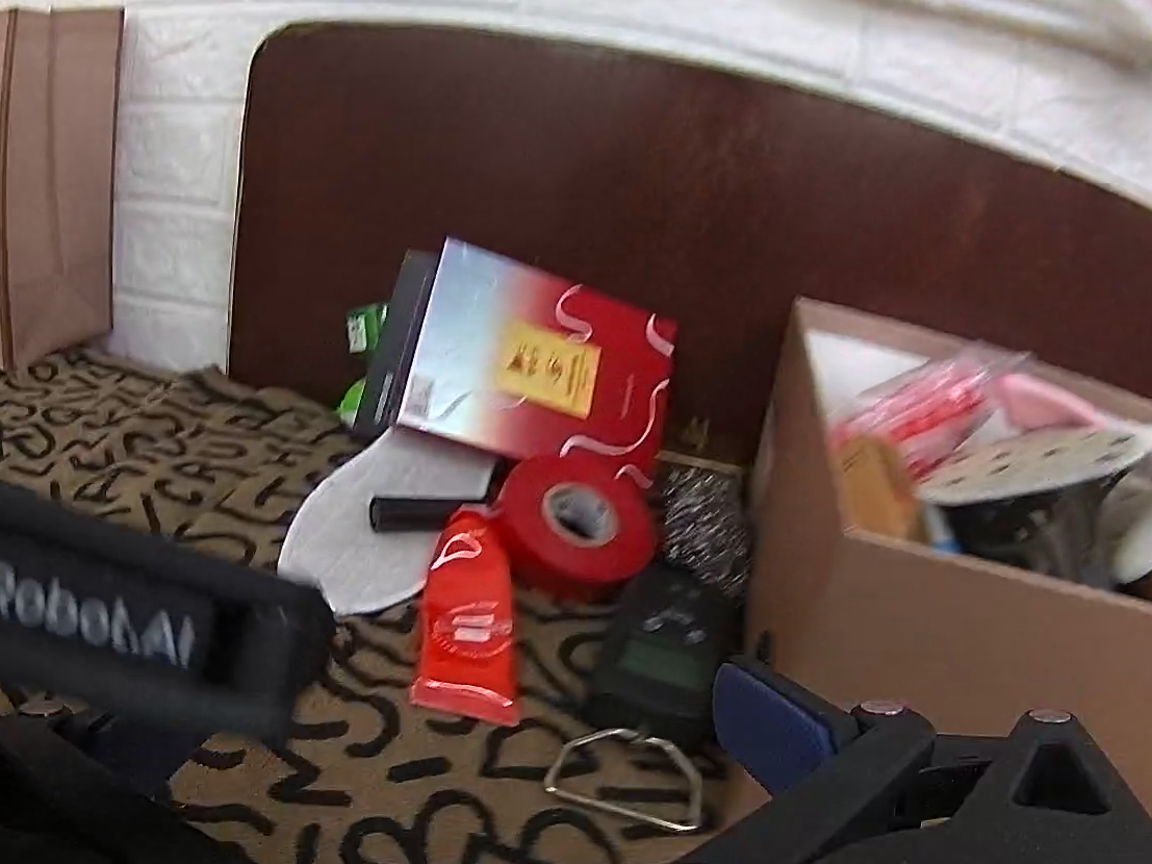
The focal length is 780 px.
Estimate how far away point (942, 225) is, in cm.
35.3
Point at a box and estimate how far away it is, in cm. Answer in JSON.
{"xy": [965, 634], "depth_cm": 16.4}
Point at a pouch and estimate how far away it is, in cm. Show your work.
Pixel: (468, 625)
Edge pixels: (419, 617), (513, 617)
Span in pixels = 513 - 419 = 94 px
Actual span: about 3.6 cm
Distance from the camera = focal length * actual span / span in pixels = 780 * 3.6 / 94 = 29.9 cm
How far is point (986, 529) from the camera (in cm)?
24.2
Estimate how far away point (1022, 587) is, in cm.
15.3
